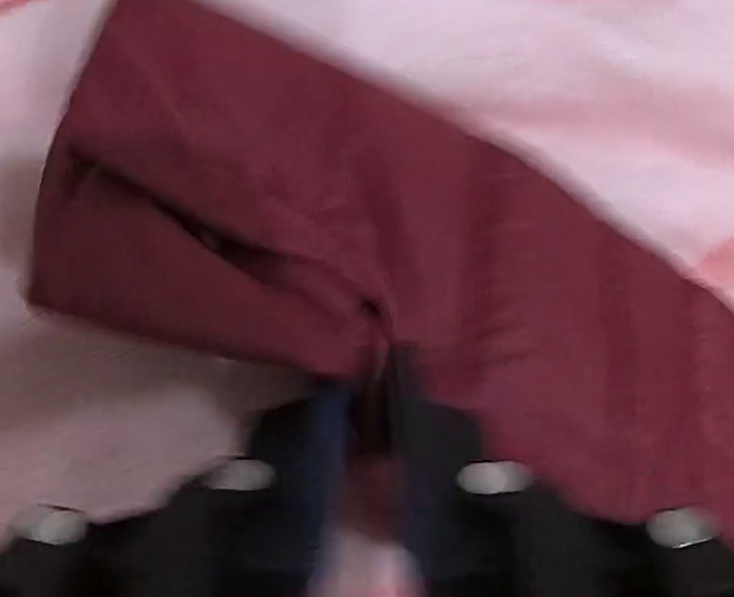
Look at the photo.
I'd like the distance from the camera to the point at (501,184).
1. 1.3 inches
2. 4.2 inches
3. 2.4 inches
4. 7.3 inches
4
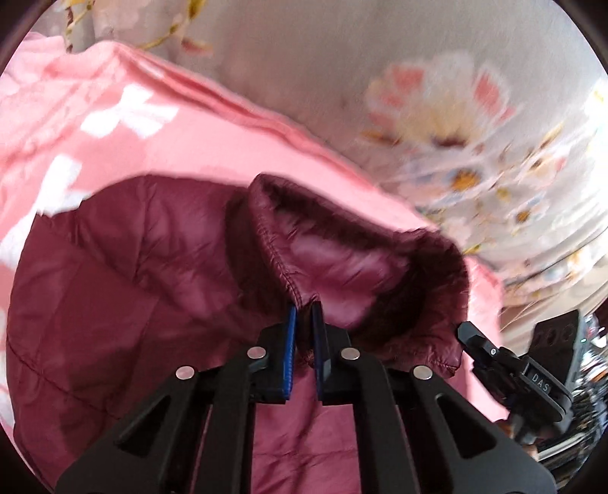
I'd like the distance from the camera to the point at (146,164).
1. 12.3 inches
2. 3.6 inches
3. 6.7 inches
3
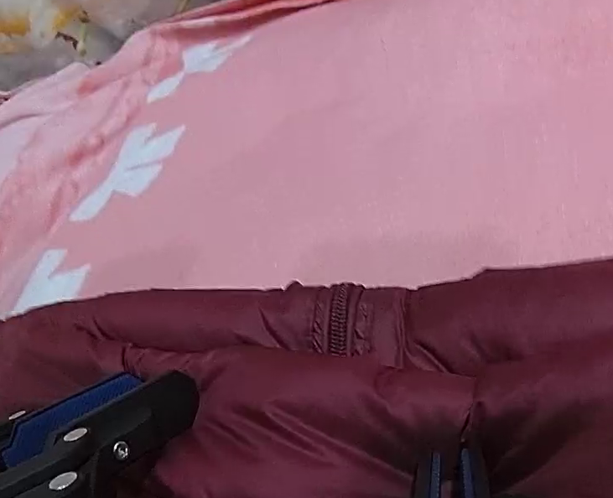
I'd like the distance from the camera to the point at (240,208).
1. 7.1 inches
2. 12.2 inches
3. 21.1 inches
2
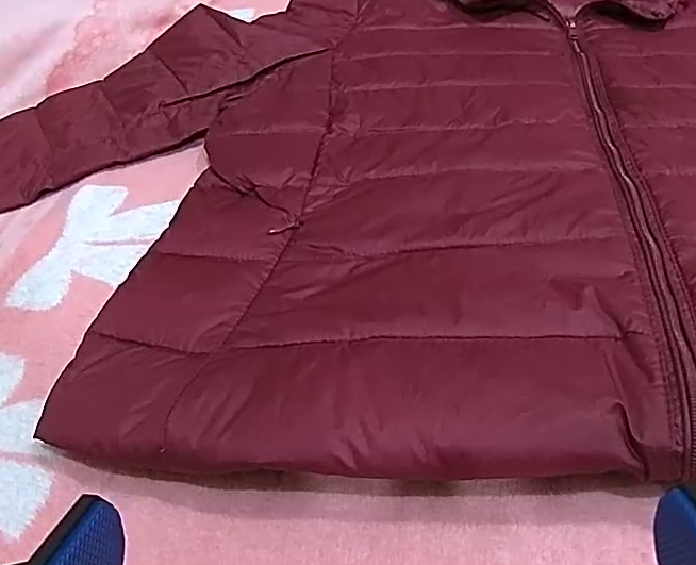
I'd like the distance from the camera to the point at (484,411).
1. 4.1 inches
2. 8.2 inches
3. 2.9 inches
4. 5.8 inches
2
